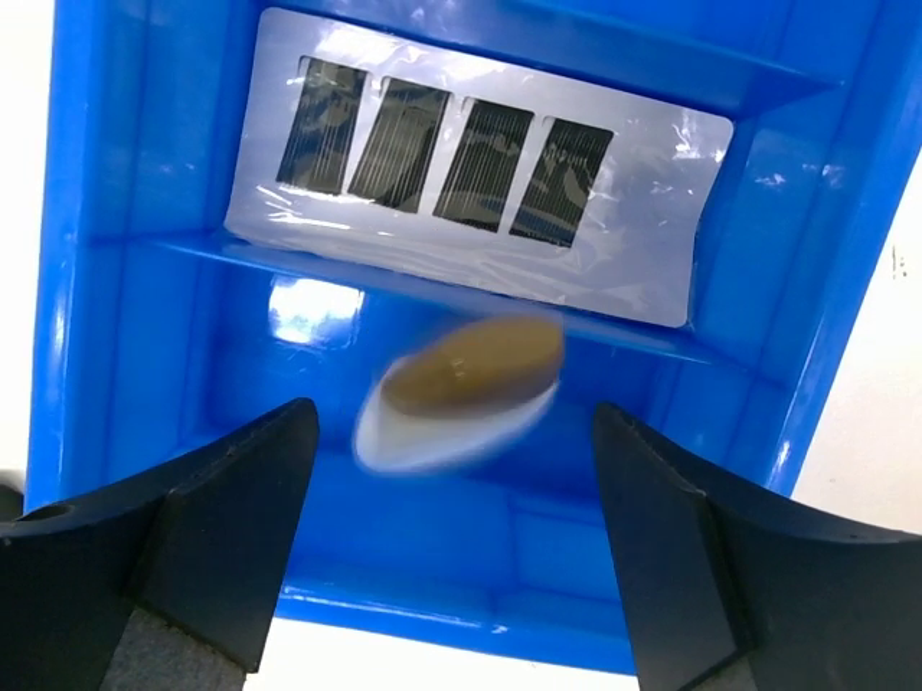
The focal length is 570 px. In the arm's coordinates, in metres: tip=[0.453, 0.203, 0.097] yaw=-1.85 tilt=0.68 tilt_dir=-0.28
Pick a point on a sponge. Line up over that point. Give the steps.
Sponge: at (458, 393)
Going straight down, the gripper lands at: (454, 395)
Error right in the image ≈ 0.002 m
Error up in the image ≈ 0.001 m
Image right, in the arm's axes = (cos(yaw), sin(yaw)) = (cos(-1.85), sin(-1.85)) = (-0.276, -0.961)
Image up, in the arm's axes = (-sin(yaw), cos(yaw)) = (0.961, -0.276)
Move = error right × image right + error up × image up = 0.002 × (-0.276, -0.961) + 0.001 × (0.961, -0.276) = (0.000, -0.002) m
Goal = tip + move = (0.453, 0.203) + (0.000, -0.002) = (0.453, 0.201) m
Length of the move = √(0.000² + (-0.002)²) = 0.002 m
Already lined up (within 0.02 m)? 0.002 < 0.02, so yes
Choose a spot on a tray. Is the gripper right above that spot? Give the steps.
Tray: at (130, 362)
Going straight down, the gripper lands at: (454, 395)
Error right in the image ≈ -0.093 m
Error up in the image ≈ 0.011 m
Image right, in the arm's axes = (cos(yaw), sin(yaw)) = (cos(-1.85), sin(-1.85)) = (-0.276, -0.961)
Image up, in the arm's axes = (-sin(yaw), cos(yaw)) = (0.961, -0.276)
Move = error right × image right + error up × image up = -0.093 × (-0.276, -0.961) + 0.011 × (0.961, -0.276) = (0.036, 0.086) m
Goal = tip + move = (0.453, 0.203) + (0.036, 0.086) = (0.489, 0.289) m
Length of the move = √(0.036² + 0.086²) = 0.093 m
Lined up (within 0.02 m)? 0.093 ≥ 0.02, so no
